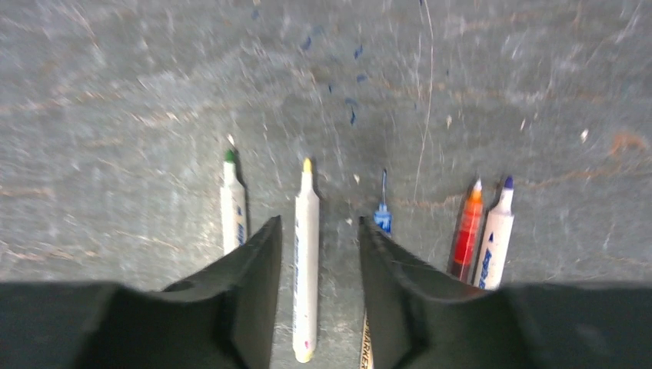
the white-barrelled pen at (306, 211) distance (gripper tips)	1.4 inches
